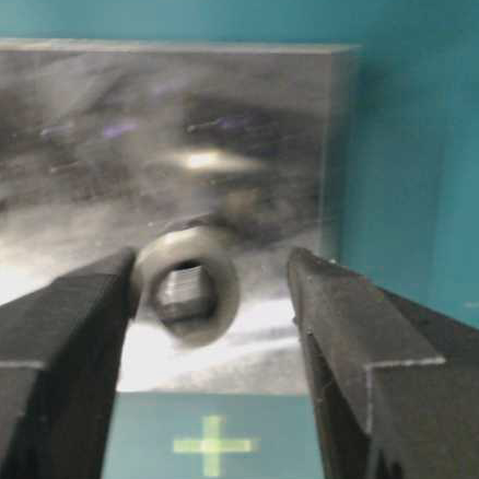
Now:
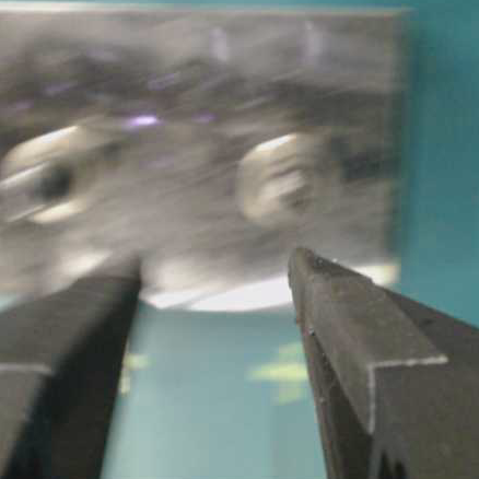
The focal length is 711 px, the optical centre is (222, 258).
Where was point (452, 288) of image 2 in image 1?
hidden
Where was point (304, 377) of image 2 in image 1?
[232, 445]
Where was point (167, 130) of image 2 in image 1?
[64, 187]
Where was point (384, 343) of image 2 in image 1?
on the gripper
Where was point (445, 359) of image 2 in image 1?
on the gripper
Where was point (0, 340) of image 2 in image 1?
on the gripper
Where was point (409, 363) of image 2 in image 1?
on the gripper
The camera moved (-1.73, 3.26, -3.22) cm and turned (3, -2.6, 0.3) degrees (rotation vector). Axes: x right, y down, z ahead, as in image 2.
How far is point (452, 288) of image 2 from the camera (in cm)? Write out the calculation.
In image 1: hidden, so can't triangulate
Depth: about 26.5 cm
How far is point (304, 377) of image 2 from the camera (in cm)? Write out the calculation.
In image 1: (232, 445)
Lens distortion: small
Without the rotation = (232, 445) rotated by (-3, 2.6, -0.3) degrees = (266, 486)
Shift in y = 486 - 377 = 109 px
Pixels from centre = 486 - 258 = 228 px
Depth = (focal length * move down - pixels from centre * move ahead) / shift = (711 * 3.26 - 228 * (-3.22)) / 109 = (2317.86 - (-734.16)) / 109 = 3052.02 / 109 = 28.0 cm
